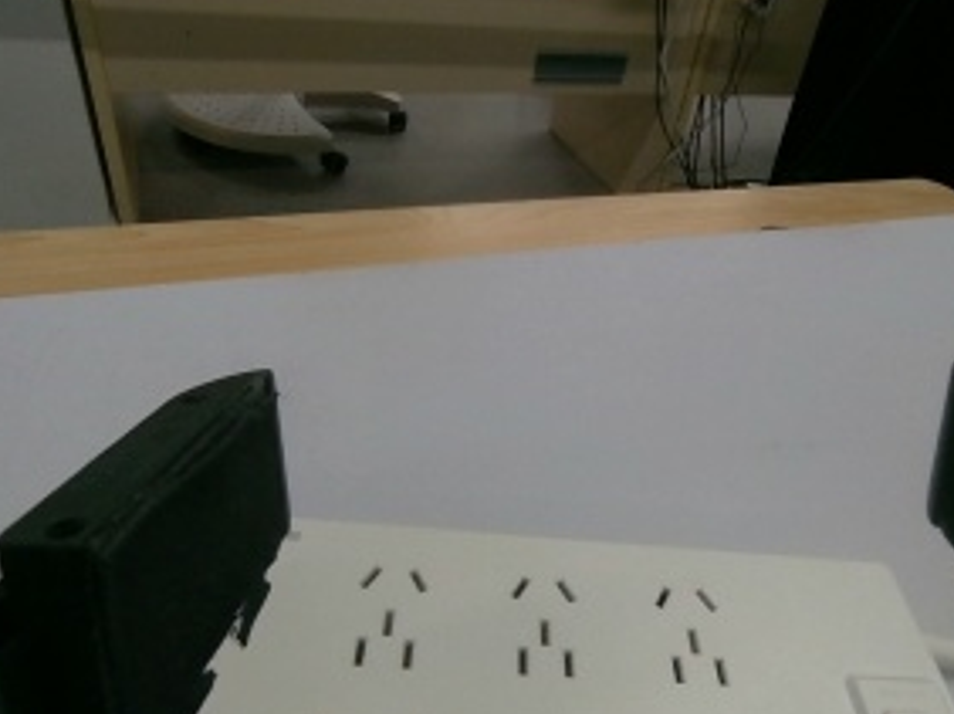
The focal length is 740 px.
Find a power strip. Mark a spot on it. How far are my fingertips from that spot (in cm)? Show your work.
Where the fingertips would meet: pixel (594, 404), depth ≈ 11.4 cm
Power strip: pixel (455, 648), depth ≈ 20.2 cm
Ahead = object depth - fingertip depth = 20.2 - 11.4 = 8.8 cm
Right of the fingertips ≈ -3.1 cm
Down from the fingertips ≈ 7.3 cm
Total distance = sqrt(ahead^2 + right^2 + down^2) = sqrt(8.8^2 + (-3.1)^2 + 7.3^2) = 11.8 cm
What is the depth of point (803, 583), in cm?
23.8
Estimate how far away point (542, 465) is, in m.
0.29
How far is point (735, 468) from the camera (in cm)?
31.1
